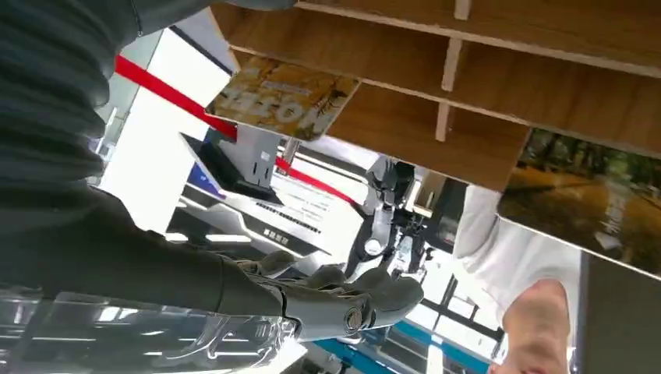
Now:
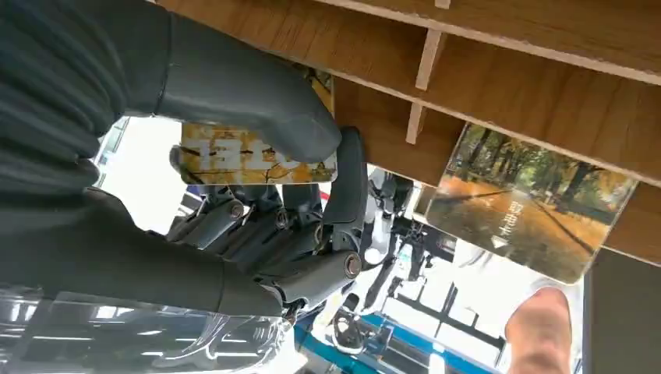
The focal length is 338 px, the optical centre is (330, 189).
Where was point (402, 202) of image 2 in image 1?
[403, 194]
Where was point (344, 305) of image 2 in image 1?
hidden
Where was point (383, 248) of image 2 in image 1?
[383, 240]
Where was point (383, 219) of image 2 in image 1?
[384, 210]
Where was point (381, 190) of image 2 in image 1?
[382, 182]
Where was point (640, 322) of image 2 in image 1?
[633, 301]
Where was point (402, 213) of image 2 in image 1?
[403, 205]
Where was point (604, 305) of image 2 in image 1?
[599, 284]
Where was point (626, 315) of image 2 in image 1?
[620, 294]
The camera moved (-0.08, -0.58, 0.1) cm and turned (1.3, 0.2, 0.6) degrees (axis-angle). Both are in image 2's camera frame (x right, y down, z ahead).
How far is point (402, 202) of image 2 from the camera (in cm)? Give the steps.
In image 1: (403, 194)
Lens distortion: small
Without the rotation = (403, 194) rotated by (-1.3, -0.2, -0.6) degrees = (402, 201)
Shift in y = 201 - 202 = -1 px, too small to triangulate
Depth by eye ≈ 201.1 cm
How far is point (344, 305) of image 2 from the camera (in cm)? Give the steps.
In image 1: hidden, so can't triangulate
Depth by eye ≈ 188.5 cm
